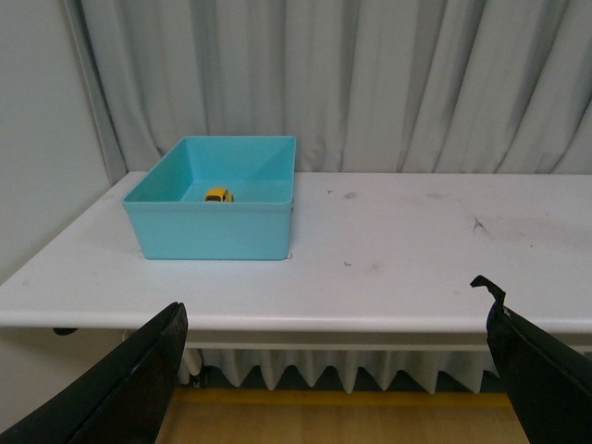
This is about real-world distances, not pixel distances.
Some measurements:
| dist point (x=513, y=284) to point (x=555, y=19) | 46.5 centimetres |
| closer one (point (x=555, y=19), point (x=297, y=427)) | point (x=555, y=19) |
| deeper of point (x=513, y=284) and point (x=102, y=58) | point (x=102, y=58) |
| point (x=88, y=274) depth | 53.1 centimetres |
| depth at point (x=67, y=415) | 6.3 centimetres |
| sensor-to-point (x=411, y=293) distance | 49.8 centimetres |
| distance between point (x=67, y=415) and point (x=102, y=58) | 75.7 centimetres |
